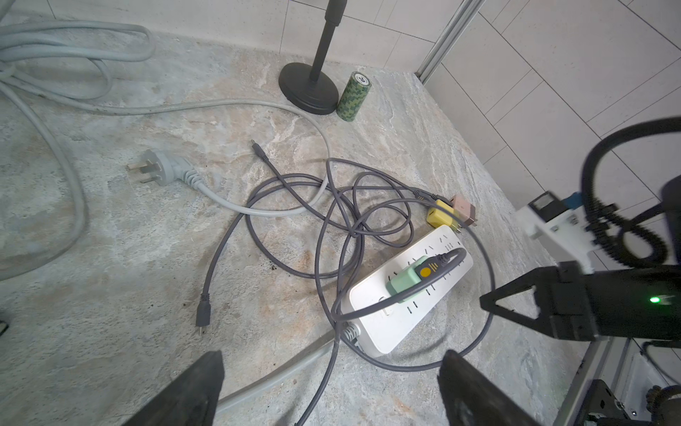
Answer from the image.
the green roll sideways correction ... Right by 4.6 centimetres
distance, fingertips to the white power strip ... 17.2 centimetres
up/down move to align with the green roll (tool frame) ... Up by 10.1 centimetres
